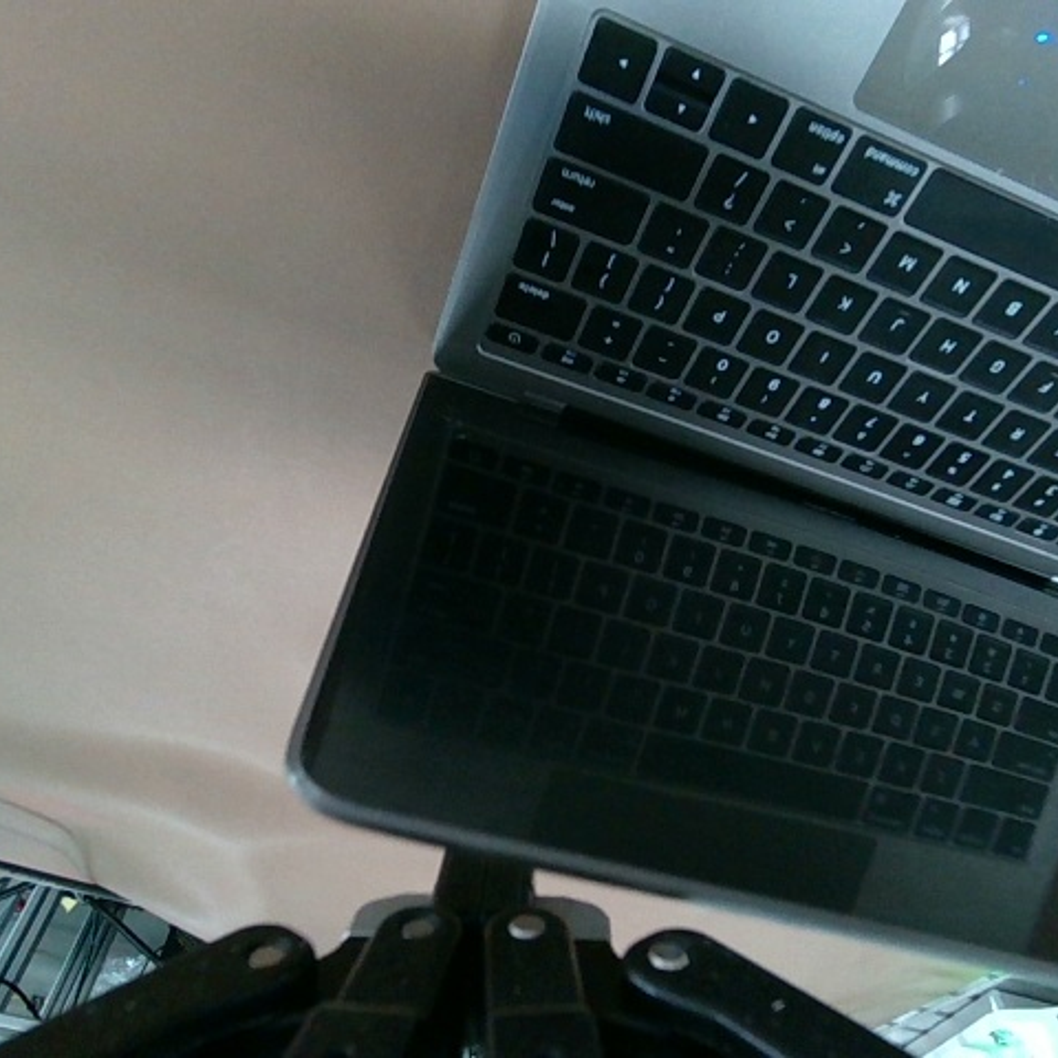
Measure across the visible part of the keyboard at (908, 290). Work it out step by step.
Actual size ≈ 10.4 cm
Edges: (842, 474), (951, 173)
Apparent size = sqrt((951 - 842)^2 + (474 - 173)^2) = 320 px
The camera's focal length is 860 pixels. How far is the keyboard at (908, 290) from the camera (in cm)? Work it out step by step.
Depth = focal length * actual size / apparent size = 860 * 10.4 / 320 = 27.9 cm
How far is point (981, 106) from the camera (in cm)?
22.2
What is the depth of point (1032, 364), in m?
0.271
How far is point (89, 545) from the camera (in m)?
0.363
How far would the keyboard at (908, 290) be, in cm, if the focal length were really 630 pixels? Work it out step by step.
Depth = focal length * actual size / apparent size = 630 * 10.4 / 320 = 20.5 cm
